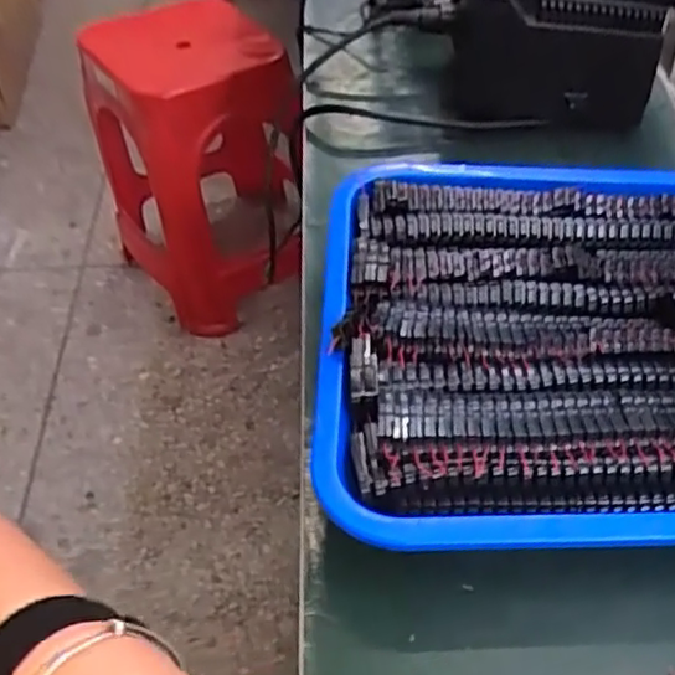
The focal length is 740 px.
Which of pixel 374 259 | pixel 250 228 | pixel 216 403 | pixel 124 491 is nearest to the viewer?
pixel 374 259

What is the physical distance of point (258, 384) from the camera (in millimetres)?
1496

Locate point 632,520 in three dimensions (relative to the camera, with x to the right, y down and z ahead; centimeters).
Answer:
(12.4, 7.7, 28.9)

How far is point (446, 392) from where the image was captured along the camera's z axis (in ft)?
1.115

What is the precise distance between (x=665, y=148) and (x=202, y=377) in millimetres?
1117

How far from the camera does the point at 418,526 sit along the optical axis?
0.991 ft

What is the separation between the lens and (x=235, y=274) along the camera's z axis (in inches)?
64.10

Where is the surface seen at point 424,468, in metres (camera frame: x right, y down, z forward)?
(0.037, 0.056, 0.308)

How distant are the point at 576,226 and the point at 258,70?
1117 millimetres

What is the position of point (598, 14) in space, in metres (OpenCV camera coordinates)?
(0.183, -0.219, 0.534)

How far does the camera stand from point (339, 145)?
58.6 cm

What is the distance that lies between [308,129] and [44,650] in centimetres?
42.4

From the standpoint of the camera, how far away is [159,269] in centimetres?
174.2

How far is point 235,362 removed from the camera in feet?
5.111

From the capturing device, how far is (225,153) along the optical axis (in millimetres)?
1885

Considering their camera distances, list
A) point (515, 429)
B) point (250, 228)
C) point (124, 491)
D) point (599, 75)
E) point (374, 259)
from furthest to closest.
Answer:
point (250, 228)
point (124, 491)
point (599, 75)
point (374, 259)
point (515, 429)

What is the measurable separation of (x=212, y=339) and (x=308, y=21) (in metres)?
0.946

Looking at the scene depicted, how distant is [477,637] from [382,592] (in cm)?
4.7

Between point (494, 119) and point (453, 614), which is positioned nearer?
point (453, 614)

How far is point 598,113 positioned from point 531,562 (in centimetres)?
38.7

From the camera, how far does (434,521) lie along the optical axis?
0.302 meters

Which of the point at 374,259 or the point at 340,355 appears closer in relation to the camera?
the point at 340,355

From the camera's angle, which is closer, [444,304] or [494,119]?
[444,304]
